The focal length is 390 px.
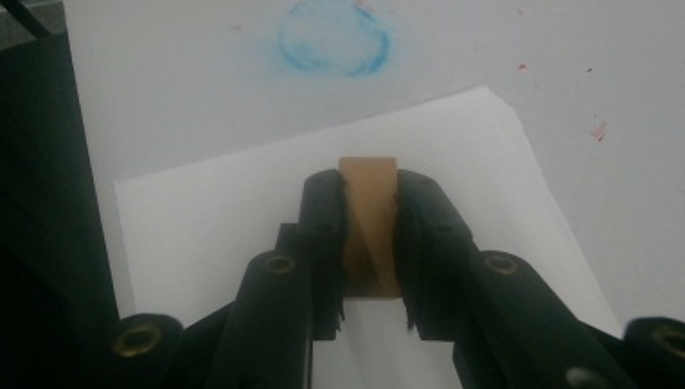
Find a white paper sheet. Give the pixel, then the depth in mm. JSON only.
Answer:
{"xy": [227, 213], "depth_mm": 136}

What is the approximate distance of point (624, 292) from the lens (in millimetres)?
140

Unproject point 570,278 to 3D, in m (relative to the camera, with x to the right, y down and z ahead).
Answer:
(0.081, 0.030, 0.139)

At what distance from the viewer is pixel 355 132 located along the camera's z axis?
15.3 centimetres

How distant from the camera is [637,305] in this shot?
13.9 cm

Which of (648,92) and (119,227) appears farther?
(648,92)

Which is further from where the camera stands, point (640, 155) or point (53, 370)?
point (640, 155)

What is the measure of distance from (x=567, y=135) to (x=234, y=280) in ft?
0.472

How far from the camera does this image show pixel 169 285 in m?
0.125

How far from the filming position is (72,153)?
16.8cm

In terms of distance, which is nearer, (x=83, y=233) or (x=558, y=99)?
(x=83, y=233)

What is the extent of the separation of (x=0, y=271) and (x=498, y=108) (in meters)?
0.208

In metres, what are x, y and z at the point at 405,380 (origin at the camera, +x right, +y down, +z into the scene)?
(0.019, 0.058, 0.121)

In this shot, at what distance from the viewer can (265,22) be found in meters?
0.171

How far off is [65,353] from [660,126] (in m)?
0.252

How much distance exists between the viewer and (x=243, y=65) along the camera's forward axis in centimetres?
16.1

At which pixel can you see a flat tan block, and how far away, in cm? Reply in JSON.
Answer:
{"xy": [369, 235], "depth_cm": 10.0}

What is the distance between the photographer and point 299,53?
166 mm

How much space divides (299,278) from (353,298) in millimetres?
32
